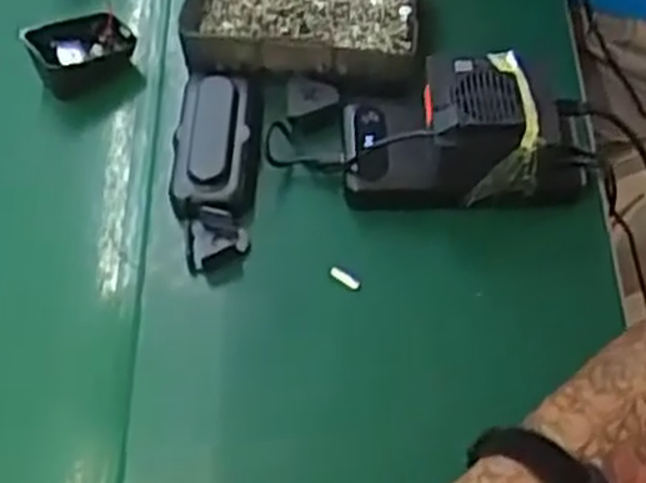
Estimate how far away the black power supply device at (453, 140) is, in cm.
58.6
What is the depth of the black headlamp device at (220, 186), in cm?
59.4
